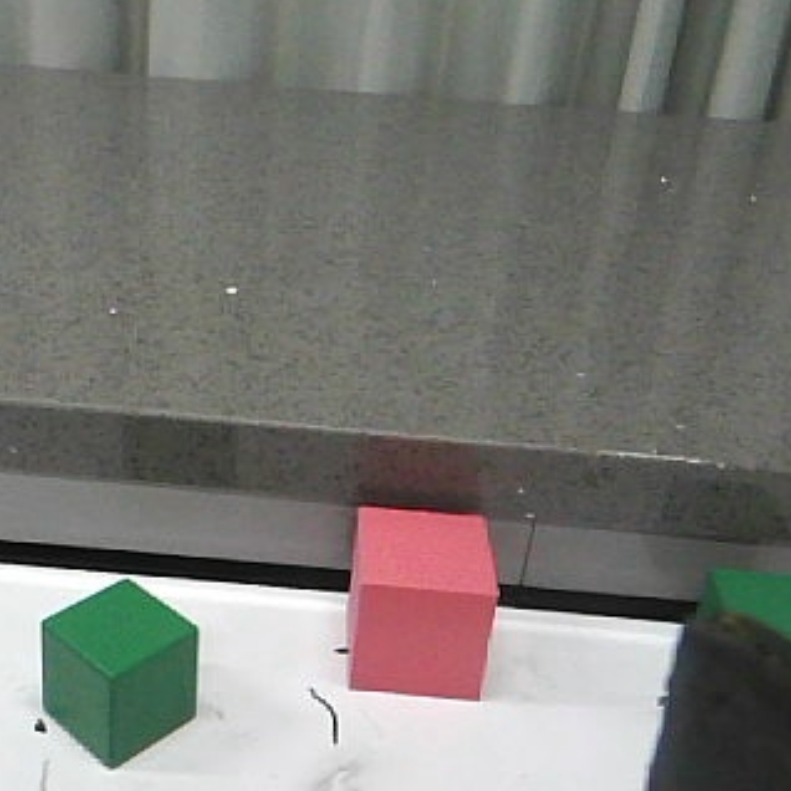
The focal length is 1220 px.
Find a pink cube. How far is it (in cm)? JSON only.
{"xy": [424, 578], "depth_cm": 52.8}
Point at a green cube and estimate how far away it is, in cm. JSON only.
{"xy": [120, 650], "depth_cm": 49.4}
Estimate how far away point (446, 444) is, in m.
0.569
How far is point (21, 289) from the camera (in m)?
0.695
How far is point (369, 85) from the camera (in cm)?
114.2
